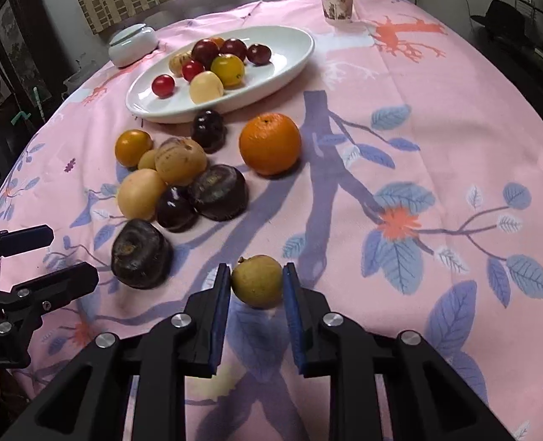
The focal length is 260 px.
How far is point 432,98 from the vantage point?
0.643ft

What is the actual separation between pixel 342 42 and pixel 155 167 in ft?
1.038

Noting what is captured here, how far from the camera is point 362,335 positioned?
71 millimetres

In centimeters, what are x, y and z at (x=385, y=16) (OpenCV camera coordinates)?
(23.3, -39.4, 35.2)

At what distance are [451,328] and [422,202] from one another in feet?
0.271

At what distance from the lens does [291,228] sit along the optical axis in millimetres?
164

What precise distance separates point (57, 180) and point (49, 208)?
0.055m

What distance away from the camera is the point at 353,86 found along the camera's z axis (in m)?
0.235

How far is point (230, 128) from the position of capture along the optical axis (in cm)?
23.2

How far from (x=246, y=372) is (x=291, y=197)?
11.5cm

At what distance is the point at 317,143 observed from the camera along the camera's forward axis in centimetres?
20.1

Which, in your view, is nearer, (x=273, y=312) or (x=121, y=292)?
(x=273, y=312)

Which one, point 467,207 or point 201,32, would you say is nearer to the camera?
point 467,207

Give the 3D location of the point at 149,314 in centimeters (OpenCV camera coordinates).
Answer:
(-7.7, 6.2, 14.5)

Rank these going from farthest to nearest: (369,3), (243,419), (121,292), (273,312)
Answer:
(369,3) → (121,292) → (273,312) → (243,419)

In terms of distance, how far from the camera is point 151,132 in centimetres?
26.0

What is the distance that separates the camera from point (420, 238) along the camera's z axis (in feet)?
0.447

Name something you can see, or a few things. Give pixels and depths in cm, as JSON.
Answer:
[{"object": "small yellow-green fruit", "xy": [257, 281], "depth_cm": 12.2}, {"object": "glossy near-black plum", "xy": [176, 209], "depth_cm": 16.8}, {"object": "flattened dark purple fruit", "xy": [218, 192], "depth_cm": 16.7}, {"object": "large dark purple fruit", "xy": [140, 253], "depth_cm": 15.0}, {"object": "smooth pale tan round fruit", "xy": [140, 193], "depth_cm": 17.4}, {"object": "pink tablecloth", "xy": [451, 133], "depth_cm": 17.3}]
